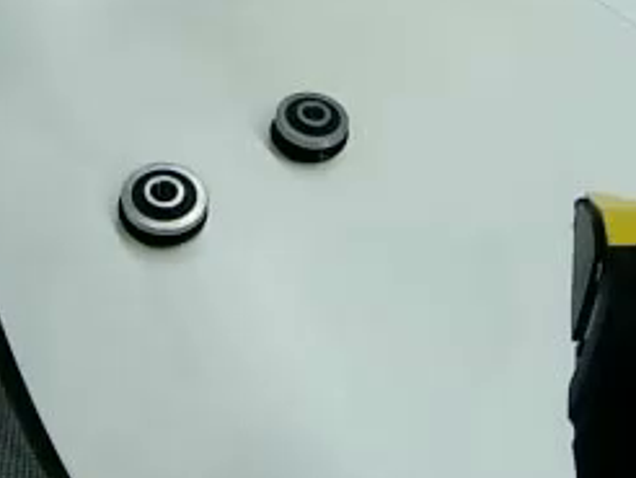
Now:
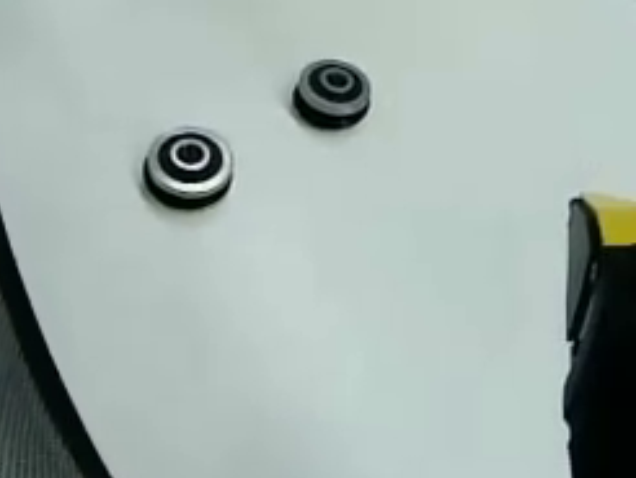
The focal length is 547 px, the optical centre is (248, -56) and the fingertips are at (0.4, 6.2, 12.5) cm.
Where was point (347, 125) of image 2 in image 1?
[325, 158]
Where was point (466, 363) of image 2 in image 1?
[452, 388]
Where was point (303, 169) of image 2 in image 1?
[282, 202]
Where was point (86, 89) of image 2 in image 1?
[63, 124]
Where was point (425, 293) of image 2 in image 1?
[407, 322]
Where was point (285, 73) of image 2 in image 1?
[262, 107]
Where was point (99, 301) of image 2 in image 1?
[76, 336]
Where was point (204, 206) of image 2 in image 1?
[180, 243]
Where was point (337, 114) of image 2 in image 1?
[315, 148]
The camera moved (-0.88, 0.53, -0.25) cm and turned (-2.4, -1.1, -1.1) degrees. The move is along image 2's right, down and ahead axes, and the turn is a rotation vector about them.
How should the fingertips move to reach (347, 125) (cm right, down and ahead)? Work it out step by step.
Same point in image 1: (325, 158)
Lens distortion: too large to triangulate
Depth by eye ≈ 29.2 cm
Right of the camera ≈ 5.6 cm
Down from the camera ≈ 10.1 cm
Offset = (right, down, depth) - fingertips = (5.6, 10.1, 29.2) - (0.4, 6.2, 12.5) = (5.2, 3.9, 16.7) cm
Would closing now pinch that exact spot? no
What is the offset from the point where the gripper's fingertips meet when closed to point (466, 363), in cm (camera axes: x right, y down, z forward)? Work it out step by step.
Same point in image 1: (452, 388)
Lens distortion: too large to triangulate
Depth by eye ≈ 17.3 cm
Right of the camera ≈ 9.6 cm
Down from the camera ≈ 18.4 cm
Offset = (right, down, depth) - fingertips = (9.6, 18.4, 17.3) - (0.4, 6.2, 12.5) = (9.2, 12.2, 4.8) cm
Would closing now pinch that exact spot? no
